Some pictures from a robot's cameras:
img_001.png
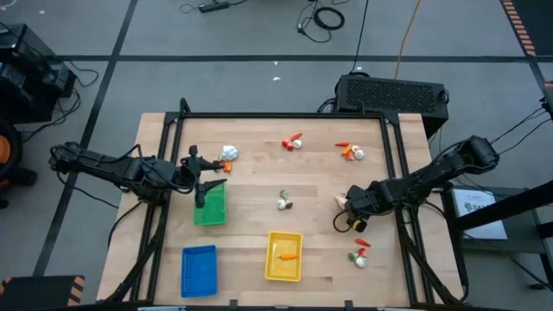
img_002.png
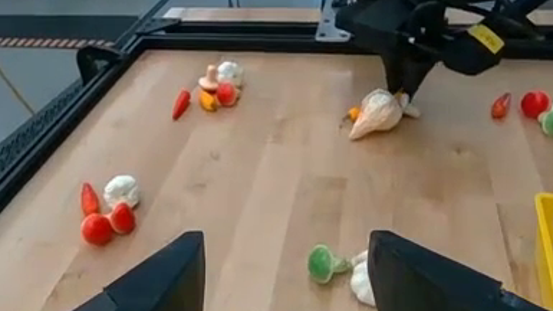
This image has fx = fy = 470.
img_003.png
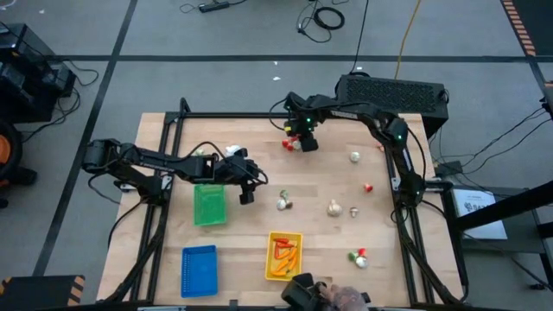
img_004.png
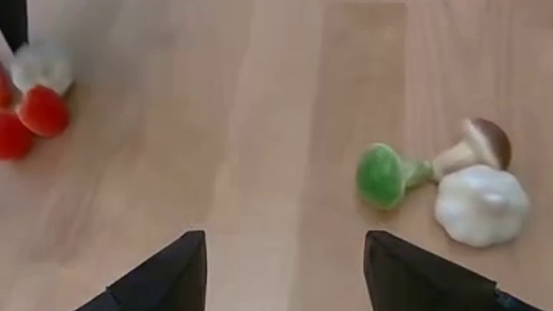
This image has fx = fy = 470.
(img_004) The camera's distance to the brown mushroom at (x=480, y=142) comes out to 21.5 centimeters.
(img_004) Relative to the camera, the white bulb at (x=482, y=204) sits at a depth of 19.8 centimeters.
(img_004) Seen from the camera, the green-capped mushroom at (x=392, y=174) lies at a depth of 21.3 centimeters.
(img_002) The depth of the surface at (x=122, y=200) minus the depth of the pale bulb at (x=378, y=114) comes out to -8.1 centimeters.
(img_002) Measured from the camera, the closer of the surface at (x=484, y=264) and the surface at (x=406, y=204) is the surface at (x=484, y=264).
